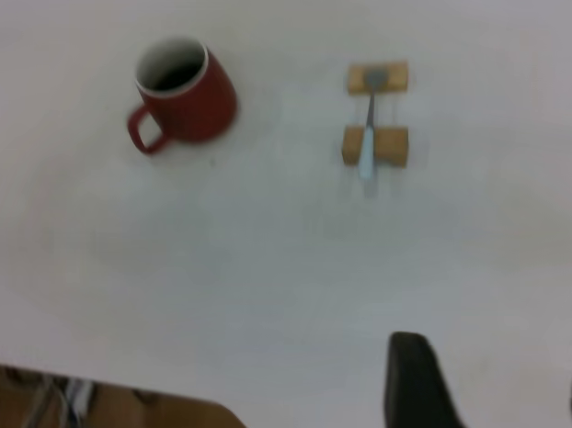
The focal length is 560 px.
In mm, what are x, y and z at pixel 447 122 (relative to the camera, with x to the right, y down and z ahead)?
(161, -91, 562)

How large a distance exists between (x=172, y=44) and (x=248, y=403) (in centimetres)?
36.0

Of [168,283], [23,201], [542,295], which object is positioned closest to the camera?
[542,295]

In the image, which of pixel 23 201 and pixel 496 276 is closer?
pixel 496 276

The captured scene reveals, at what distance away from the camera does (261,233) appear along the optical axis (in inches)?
21.54

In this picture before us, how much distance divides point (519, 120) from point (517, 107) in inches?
0.60

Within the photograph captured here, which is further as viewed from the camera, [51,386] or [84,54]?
[84,54]

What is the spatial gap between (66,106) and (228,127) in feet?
0.698

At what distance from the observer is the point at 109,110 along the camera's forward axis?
65.9cm

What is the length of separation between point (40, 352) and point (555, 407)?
0.452m

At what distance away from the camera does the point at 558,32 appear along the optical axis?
585 millimetres

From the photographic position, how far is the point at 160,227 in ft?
1.884

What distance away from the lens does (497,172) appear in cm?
52.7

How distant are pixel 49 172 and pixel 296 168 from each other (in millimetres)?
288

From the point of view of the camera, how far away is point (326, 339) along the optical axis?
1.599ft

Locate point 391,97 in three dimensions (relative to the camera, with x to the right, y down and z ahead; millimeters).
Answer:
(110, -122, 590)

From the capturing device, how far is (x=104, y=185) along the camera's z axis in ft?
2.016

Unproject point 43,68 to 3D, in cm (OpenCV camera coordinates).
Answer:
(-30.7, -18.5, 71.4)

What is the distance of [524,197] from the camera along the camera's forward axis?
510 millimetres

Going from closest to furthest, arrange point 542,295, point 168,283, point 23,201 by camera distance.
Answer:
point 542,295, point 168,283, point 23,201

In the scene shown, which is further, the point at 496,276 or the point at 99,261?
the point at 99,261

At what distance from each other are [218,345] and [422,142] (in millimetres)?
278

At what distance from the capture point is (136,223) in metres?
0.583
